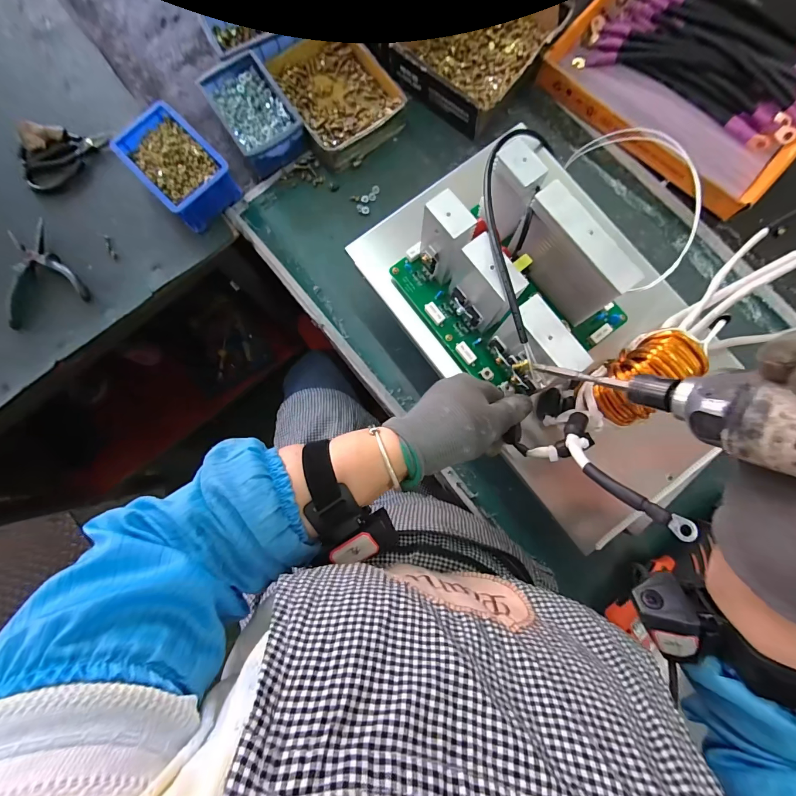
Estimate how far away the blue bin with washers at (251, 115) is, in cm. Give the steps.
Edge pixels: (222, 62), (285, 165)
Real span across the view ≈ 17.4 cm
Span in the image = √((285 - 222)² + (165 - 62)²) = 121 px
Focal length ≈ 360 px
Distance = focal length × real span / span in the image = 360 × 17.4 / 121 = 51.8 cm
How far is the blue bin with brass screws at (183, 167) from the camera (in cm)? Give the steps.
Edge pixels: (133, 121), (224, 211)
Real span across the view ≈ 18.2 cm
Span in the image = √((224 - 133)² + (211 - 121)²) = 128 px
Distance = focal length × real span / span in the image = 360 × 18.2 / 128 = 51.2 cm
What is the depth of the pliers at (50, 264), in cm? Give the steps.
Edge pixels: (11, 232), (11, 329)
Real span across the view ≈ 13.9 cm
Span in the image = 329 - 232 = 97 px
Distance = focal length × real span / span in the image = 360 × 13.9 / 97 = 51.6 cm
